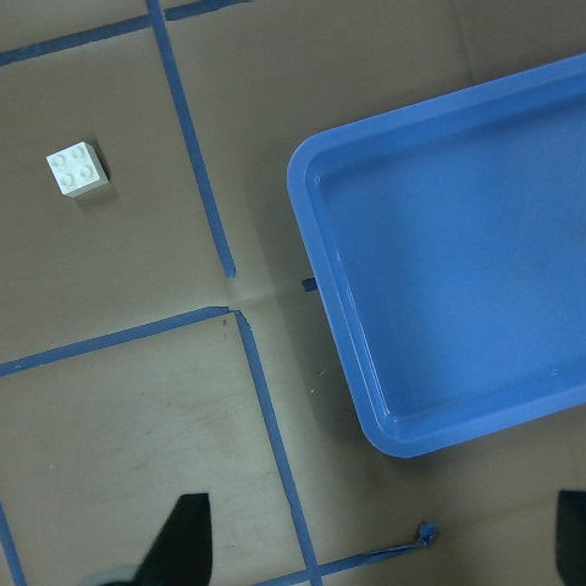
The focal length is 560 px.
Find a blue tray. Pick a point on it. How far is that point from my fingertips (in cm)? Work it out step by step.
Where the fingertips would meet: pixel (386, 497), depth ≈ 16.0 cm
Blue tray: pixel (517, 238), depth ≈ 47.7 cm
Ahead = object depth - fingertip depth = 47.7 - 16.0 = 31.7 cm
Right of the fingertips ≈ 13.4 cm
Down from the fingertips ≈ -10.4 cm
Distance = √(ahead² + right² + down²) = √(31.7² + 13.4² + (-10.4)²) = 36.0 cm
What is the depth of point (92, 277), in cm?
46.5
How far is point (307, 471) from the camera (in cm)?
48.0
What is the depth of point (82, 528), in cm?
47.4
